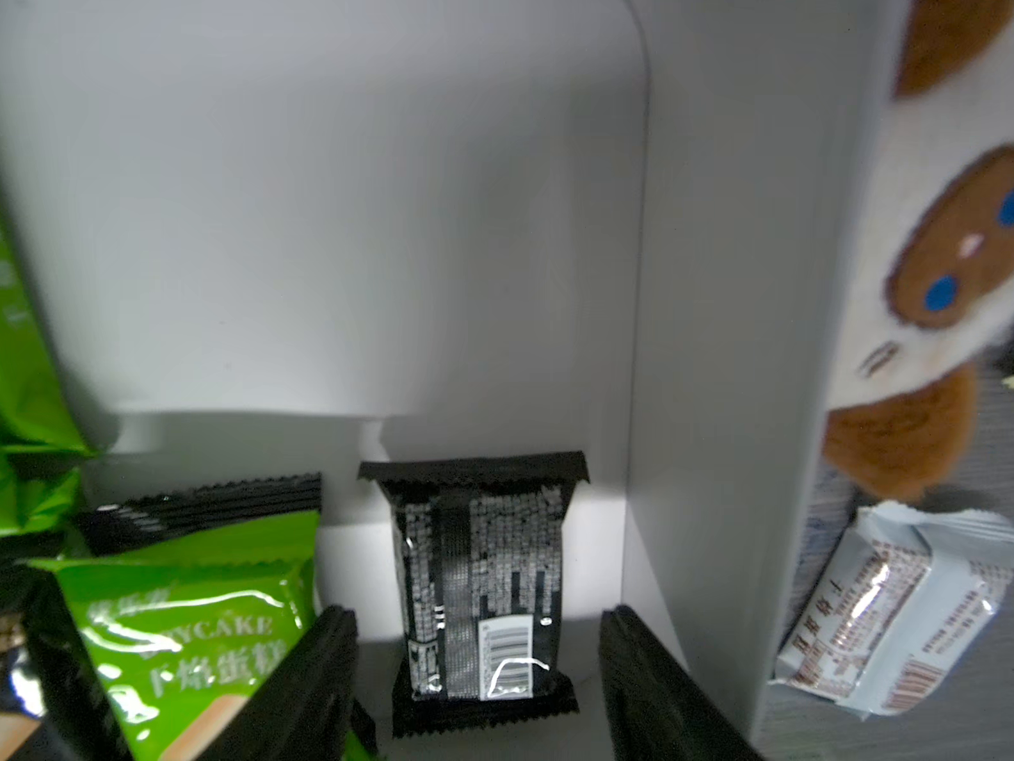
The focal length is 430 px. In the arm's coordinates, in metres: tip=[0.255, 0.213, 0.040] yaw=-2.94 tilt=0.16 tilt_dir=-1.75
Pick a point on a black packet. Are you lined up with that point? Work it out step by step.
Black packet: at (481, 511)
Going straight down, the gripper lands at: (492, 587)
Offset right in the picture: about -0.002 m
Offset up in the picture: about 0.020 m
Picture right, in the arm's axes = (cos(yaw), sin(yaw)) = (cos(-2.94), sin(-2.94)) = (-0.980, -0.200)
Picture up, in the arm's axes = (-sin(yaw), cos(yaw)) = (0.200, -0.980)
Move = offset right * picture right + offset up * picture up = -0.002 * (-0.980, -0.200) + 0.020 * (0.200, -0.980) = (0.006, -0.019) m
Goal = tip + move = (0.255, 0.213) + (0.006, -0.019) = (0.261, 0.194) m
Length of the move = sqrt(0.006^2 + (-0.019)^2) = 0.01992 m
Lined up (within 0.02 m)? 0.01992 < 0.02, so yes
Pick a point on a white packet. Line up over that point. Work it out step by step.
White packet: at (916, 578)
Going straight down, the gripper lands at: (492, 587)
Offset right in the picture: about 0.125 m
Offset up in the picture: about -0.011 m, after correcting for the viewing angle (in raw pixels, the point is above the landing spot)
Picture right, in the arm's axes = (cos(yaw), sin(yaw)) = (cos(-2.94), sin(-2.94)) = (-0.980, -0.200)
Picture up, in the arm's axes = (-sin(yaw), cos(yaw)) = (0.200, -0.980)
Move = offset right * picture right + offset up * picture up = 0.125 * (-0.980, -0.200) + (-0.011) * (0.200, -0.980) = (-0.125, -0.014) m
Goal = tip + move = (0.255, 0.213) + (-0.125, -0.014) = (0.130, 0.199) m
Length of the move = sqrt((-0.125)^2 + (-0.014)^2) = 0.126 m
Lined up before moving (within 0.02 m)? 0.126 >= 0.02, so no
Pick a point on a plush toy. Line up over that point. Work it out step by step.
Plush toy: at (993, 212)
Going straight down, the gripper lands at: (492, 587)
Offset right in the picture: about 0.080 m
Offset up in the picture: about 0.081 m
Picture right, in the arm's axes = (cos(yaw), sin(yaw)) = (cos(-2.94), sin(-2.94)) = (-0.980, -0.200)
Picture up, in the arm's axes = (-sin(yaw), cos(yaw)) = (0.200, -0.980)
Move = offset right * picture right + offset up * picture up = 0.080 * (-0.980, -0.200) + 0.081 * (0.200, -0.980) = (-0.062, -0.095) m
Goal = tip + move = (0.255, 0.213) + (-0.062, -0.095) = (0.193, 0.118) m
Length of the move = sqrt((-0.062)^2 + (-0.095)^2) = 0.113 m
Lined up before moving (within 0.02 m)? 0.113 >= 0.02, so no
